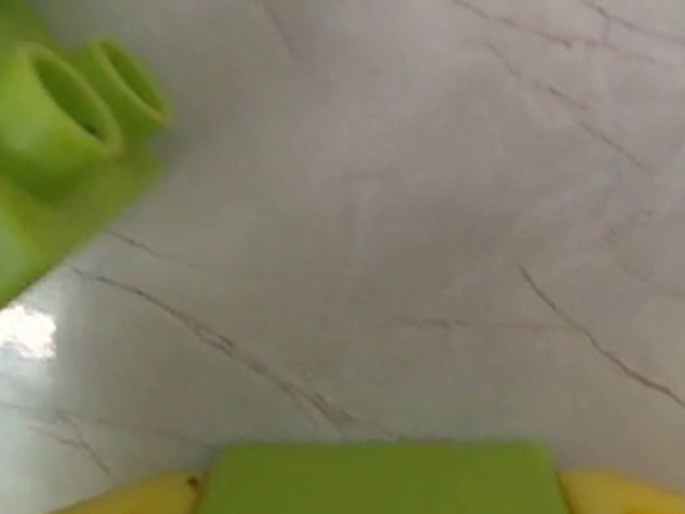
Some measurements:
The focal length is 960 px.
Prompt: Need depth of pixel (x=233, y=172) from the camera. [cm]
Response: I'd say 8.7 cm.

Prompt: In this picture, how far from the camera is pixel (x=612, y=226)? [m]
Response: Pixel (x=612, y=226) sits about 0.087 m away.

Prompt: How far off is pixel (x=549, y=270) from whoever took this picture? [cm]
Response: Roughly 8.9 cm.

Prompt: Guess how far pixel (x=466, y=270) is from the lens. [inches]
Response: Its depth is about 3.5 in.

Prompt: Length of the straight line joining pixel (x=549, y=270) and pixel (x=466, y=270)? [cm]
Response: I'd say 0.8 cm.

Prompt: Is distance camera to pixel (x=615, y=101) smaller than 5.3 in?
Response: Yep

